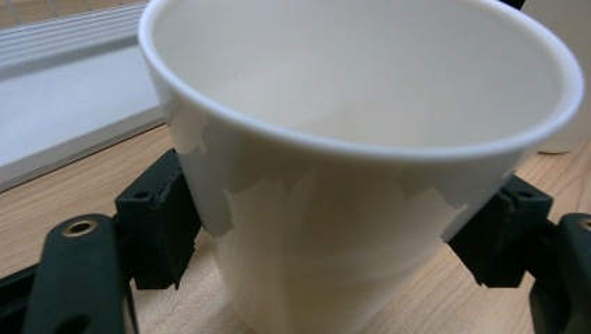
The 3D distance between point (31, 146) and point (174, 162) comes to 0.121 m.
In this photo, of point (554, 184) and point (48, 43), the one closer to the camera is point (554, 184).
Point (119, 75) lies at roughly 0.195 m from the camera.
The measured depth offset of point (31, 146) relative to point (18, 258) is 0.025 m.
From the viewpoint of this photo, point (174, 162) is 0.085 m away.
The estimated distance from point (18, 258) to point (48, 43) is 0.163 m.
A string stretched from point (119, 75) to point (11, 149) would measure 0.073 m.
